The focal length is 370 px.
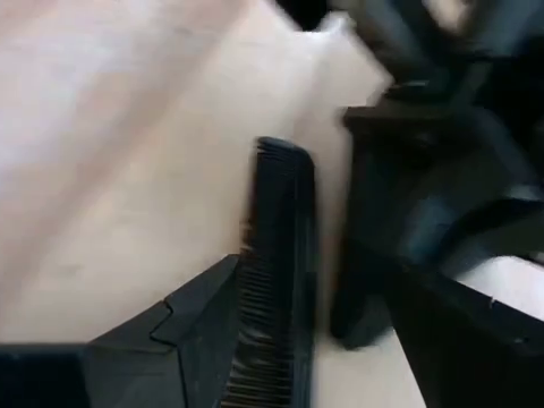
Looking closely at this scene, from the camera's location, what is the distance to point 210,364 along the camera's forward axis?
7.4 cm

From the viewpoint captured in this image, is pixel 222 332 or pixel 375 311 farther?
pixel 375 311

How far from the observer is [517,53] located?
0.104 m

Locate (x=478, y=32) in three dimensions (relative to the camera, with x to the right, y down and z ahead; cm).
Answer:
(6.1, -5.0, 10.7)

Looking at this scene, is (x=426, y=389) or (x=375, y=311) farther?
(x=375, y=311)

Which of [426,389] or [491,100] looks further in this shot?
[491,100]

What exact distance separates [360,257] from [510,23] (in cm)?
8.0

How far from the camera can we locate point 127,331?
63 millimetres

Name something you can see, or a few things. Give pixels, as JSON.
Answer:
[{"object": "flat black comb", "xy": [281, 272]}]

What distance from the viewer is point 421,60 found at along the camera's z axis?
114 millimetres

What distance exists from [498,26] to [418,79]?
25 millimetres

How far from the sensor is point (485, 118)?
0.107 metres

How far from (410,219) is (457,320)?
54mm

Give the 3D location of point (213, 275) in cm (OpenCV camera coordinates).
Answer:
(-1.4, 1.7, 9.0)

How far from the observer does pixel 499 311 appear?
6.9 cm

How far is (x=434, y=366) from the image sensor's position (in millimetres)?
79

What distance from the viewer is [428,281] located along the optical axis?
8.4 centimetres

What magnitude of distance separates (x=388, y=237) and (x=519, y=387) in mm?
68
